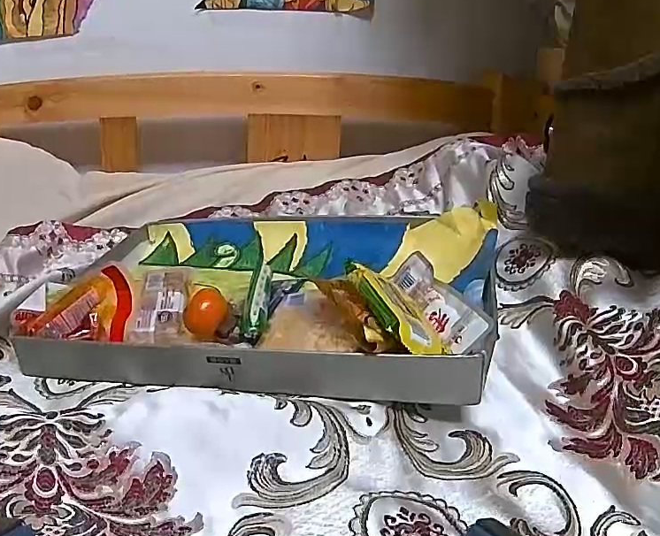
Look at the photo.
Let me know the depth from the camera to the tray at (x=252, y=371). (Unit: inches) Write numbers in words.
seventeen inches
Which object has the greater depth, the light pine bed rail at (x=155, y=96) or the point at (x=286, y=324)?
the light pine bed rail at (x=155, y=96)
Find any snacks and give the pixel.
(x=257, y=301)
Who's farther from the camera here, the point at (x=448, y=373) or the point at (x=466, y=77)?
the point at (x=466, y=77)
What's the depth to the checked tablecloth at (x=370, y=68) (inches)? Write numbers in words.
not in frame
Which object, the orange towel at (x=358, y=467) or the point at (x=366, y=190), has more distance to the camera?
not in this picture
